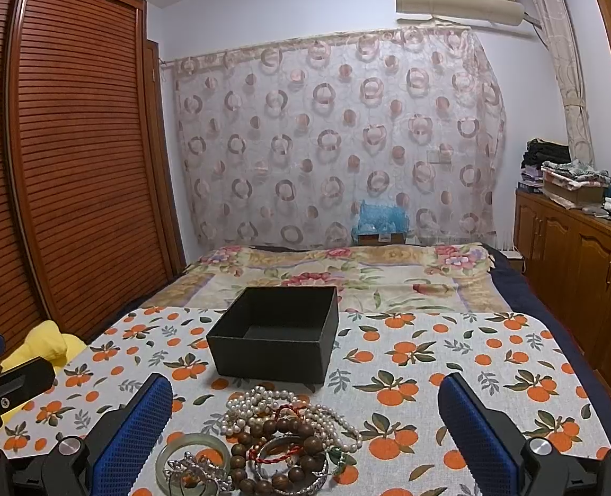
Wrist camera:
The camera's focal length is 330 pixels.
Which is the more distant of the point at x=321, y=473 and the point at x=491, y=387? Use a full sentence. Checking the point at x=321, y=473 against the point at x=491, y=387, the farther from the camera turns out to be the point at x=491, y=387.
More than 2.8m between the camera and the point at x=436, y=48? No
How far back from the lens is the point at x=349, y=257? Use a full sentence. The distance from the camera to the point at x=349, y=257 is 1.50m.
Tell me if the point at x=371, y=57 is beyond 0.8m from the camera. Yes
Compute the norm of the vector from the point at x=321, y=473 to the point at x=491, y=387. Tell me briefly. The point at x=321, y=473 and the point at x=491, y=387 are 0.20m apart.
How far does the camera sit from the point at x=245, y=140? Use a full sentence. The picture puts the point at x=245, y=140 at a depth of 2.20m.
